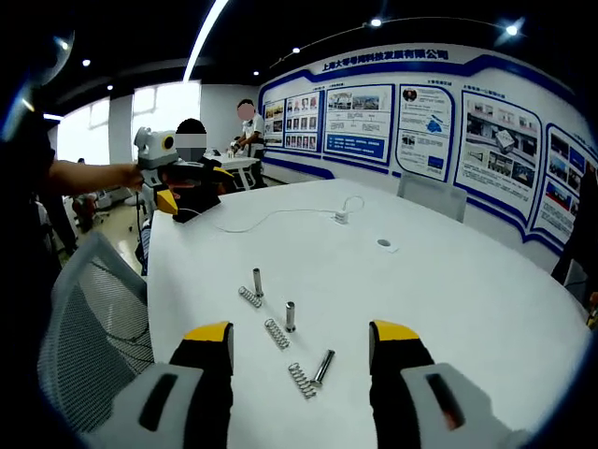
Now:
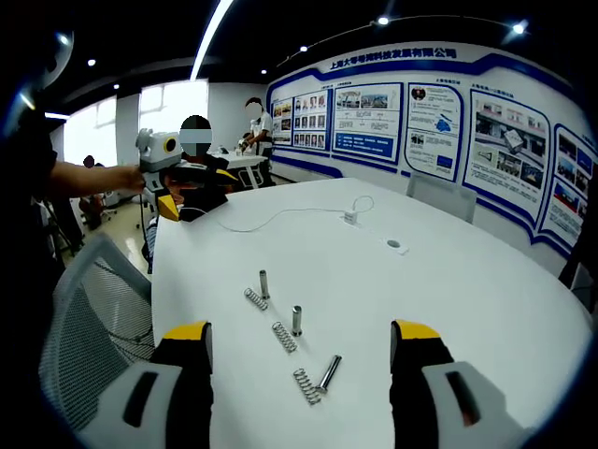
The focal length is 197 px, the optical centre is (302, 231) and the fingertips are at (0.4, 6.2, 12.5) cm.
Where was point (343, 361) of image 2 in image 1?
[336, 355]
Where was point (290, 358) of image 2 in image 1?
[283, 354]
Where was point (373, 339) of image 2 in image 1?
[362, 334]
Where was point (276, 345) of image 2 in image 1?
[269, 342]
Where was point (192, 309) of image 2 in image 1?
[189, 308]
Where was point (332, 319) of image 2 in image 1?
[324, 315]
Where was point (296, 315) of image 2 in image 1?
[290, 311]
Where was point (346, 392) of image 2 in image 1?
[340, 386]
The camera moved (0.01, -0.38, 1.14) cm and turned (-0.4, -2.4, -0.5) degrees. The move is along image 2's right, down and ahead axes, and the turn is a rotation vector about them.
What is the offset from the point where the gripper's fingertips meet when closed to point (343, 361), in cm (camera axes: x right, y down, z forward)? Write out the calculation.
Same point in image 1: (336, 355)
Lens distortion: too large to triangulate
Depth by eye ~ 22.6 cm
Right of the camera ~ 5.6 cm
Down from the camera ~ 18.0 cm
From the fingertips = (right, down, depth) - fingertips = (5.6, 18.0, 22.6) - (0.4, 6.2, 12.5) = (5.2, 11.8, 10.1) cm
Between the fingers? no
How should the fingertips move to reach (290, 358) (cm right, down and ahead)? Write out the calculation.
Same point in image 1: (283, 354)
Lens distortion: too large to triangulate
Depth by eye ~ 22.9 cm
Right of the camera ~ -1.7 cm
Down from the camera ~ 17.5 cm
From the fingertips = (right, down, depth) - fingertips = (-1.7, 17.5, 22.9) - (0.4, 6.2, 12.5) = (-2.1, 11.3, 10.4) cm
Between the fingers? no
